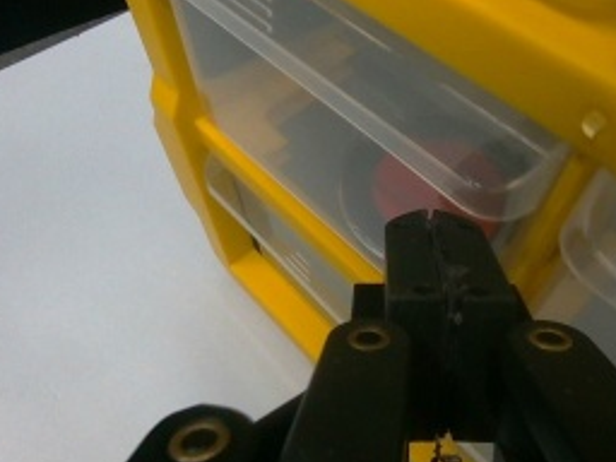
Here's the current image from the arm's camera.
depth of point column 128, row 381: 0.262 m
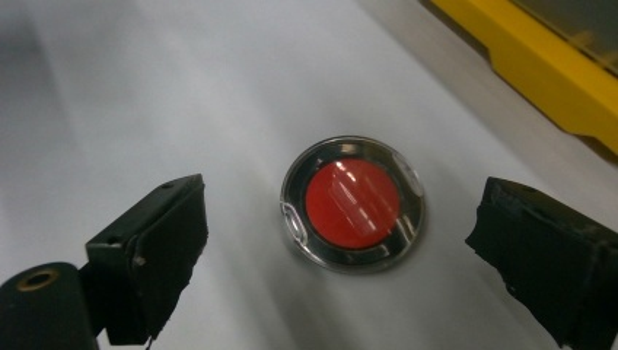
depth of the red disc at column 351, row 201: 0.136 m
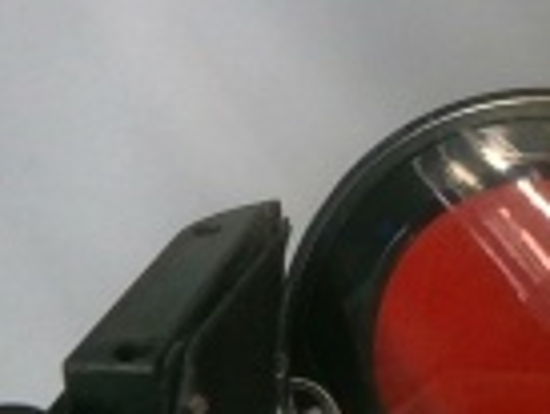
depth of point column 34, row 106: 0.179 m
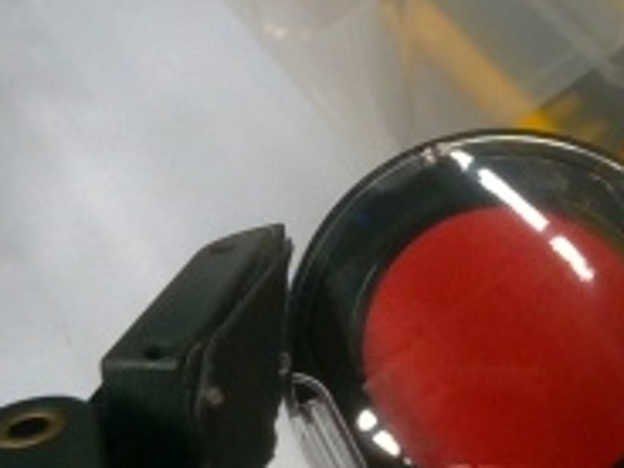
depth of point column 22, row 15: 0.362 m
